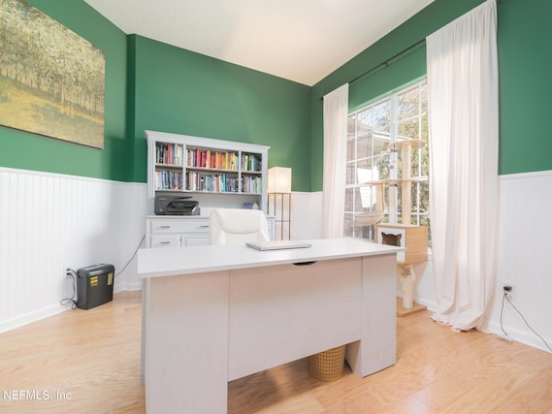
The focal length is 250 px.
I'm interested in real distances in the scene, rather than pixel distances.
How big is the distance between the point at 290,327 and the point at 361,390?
0.55 meters

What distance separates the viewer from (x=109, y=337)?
1784 millimetres

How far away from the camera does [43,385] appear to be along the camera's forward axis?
1290 millimetres

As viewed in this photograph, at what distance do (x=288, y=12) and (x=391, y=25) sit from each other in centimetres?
118

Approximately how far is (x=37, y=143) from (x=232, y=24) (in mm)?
2299

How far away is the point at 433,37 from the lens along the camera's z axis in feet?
7.67

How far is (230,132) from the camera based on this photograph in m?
3.54

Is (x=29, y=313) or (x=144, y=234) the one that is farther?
(x=144, y=234)

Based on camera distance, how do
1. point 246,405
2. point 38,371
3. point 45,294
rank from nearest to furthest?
point 246,405, point 38,371, point 45,294

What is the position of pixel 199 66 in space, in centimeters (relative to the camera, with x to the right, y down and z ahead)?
(-105, -191, 333)

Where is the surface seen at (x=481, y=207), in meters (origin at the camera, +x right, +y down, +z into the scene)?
(1.64, 0.01, 1.97)

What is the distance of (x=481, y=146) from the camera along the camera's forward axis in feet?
6.51

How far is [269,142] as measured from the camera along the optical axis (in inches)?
152

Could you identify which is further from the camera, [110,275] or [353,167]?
[353,167]

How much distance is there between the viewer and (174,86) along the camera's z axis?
3.18m

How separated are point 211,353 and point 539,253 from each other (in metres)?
2.27

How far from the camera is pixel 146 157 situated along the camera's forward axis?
3.02 metres

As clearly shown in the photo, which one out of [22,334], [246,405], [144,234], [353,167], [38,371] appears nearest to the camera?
[246,405]

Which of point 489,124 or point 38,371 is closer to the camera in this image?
point 38,371

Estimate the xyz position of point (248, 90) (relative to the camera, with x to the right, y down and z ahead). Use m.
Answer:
(-0.41, -1.75, 3.69)

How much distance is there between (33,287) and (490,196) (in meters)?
3.83

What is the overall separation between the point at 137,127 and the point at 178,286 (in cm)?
274

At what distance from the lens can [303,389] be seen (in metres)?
1.30
